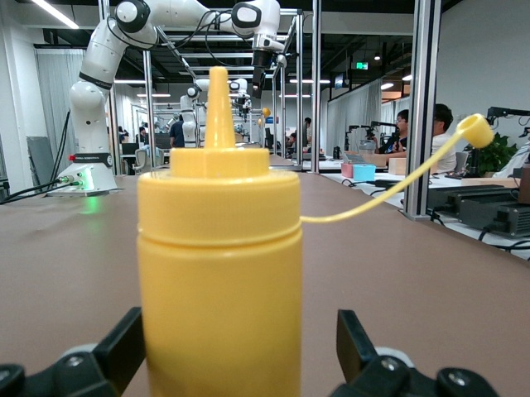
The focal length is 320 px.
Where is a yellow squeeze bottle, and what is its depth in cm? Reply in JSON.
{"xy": [219, 237], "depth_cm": 9.8}
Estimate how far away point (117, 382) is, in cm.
11.7
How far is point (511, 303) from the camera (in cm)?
34.7
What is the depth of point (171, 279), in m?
0.101
